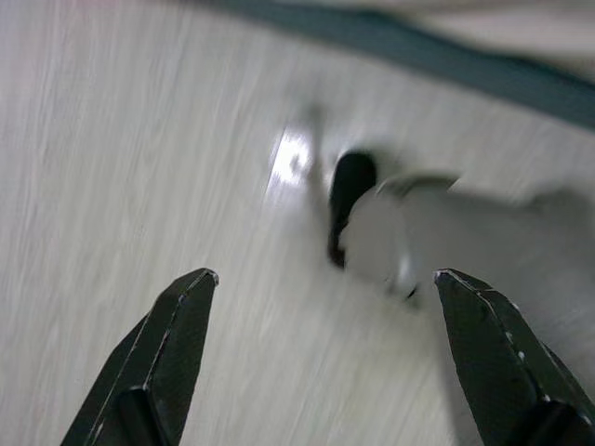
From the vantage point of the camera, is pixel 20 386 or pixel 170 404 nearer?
pixel 170 404

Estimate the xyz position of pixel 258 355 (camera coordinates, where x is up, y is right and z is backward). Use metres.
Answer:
(-0.245, -0.076, -0.691)

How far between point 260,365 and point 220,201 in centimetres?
31.0

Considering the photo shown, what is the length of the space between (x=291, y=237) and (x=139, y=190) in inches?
10.91

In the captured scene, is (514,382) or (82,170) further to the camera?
(82,170)

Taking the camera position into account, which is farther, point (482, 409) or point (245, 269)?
point (245, 269)

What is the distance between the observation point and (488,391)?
0.08 meters

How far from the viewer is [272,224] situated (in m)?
0.66

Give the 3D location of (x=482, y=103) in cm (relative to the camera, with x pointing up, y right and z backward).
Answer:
(18.8, 29.1, -59.8)

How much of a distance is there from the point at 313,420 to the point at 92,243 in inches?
20.56

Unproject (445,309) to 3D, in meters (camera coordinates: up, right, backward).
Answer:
(-0.025, 0.042, -0.108)

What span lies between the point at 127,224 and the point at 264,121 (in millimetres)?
303

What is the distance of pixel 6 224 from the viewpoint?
2.262 ft

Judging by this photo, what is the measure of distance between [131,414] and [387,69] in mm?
625

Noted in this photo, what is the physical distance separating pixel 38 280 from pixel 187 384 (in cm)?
76.6

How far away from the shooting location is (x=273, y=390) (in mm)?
700

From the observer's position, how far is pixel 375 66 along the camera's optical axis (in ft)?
1.97

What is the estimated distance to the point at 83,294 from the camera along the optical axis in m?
0.69

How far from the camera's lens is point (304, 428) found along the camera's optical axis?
2.331ft

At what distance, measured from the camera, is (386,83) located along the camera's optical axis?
0.60m

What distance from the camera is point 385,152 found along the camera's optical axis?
0.62 m
